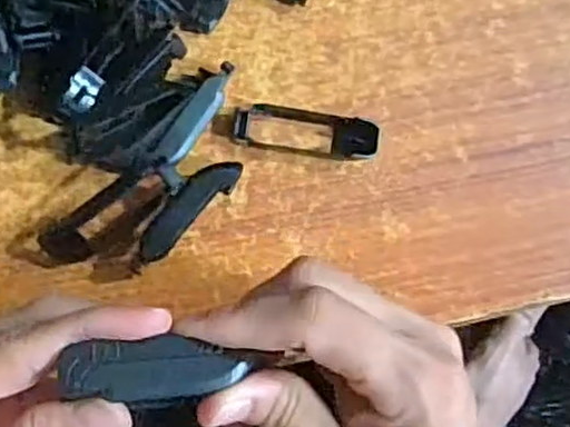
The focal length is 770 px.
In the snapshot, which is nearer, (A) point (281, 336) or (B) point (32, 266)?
(A) point (281, 336)

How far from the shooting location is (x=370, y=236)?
30.9 cm

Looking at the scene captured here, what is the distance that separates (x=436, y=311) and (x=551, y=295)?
0.048 m

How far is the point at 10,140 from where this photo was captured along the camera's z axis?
30.0cm

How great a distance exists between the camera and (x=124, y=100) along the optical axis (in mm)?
288

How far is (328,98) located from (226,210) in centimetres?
6.3

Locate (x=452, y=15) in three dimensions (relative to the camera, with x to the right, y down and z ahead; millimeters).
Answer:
(70, -83, 324)

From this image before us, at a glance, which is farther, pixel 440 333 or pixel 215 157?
pixel 215 157

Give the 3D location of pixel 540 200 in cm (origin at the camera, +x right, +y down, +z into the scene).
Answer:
(10.5, -0.5, 31.7)

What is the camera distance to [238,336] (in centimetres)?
21.2

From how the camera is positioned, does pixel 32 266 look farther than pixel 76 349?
Yes

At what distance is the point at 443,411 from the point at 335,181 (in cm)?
12.4

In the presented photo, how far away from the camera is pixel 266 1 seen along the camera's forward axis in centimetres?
31.3

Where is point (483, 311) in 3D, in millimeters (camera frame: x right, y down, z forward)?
(79, 39, 308)

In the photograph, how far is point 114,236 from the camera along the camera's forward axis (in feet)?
0.971

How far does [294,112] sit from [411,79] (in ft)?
0.167

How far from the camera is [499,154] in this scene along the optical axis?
31.9cm

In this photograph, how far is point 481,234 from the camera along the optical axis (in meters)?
0.313

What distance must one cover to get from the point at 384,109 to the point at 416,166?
27 millimetres

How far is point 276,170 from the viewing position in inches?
12.02

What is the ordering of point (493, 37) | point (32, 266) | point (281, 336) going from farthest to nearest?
point (493, 37) > point (32, 266) > point (281, 336)

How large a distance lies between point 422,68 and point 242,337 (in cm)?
15.9

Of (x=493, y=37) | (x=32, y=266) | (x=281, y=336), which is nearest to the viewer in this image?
(x=281, y=336)
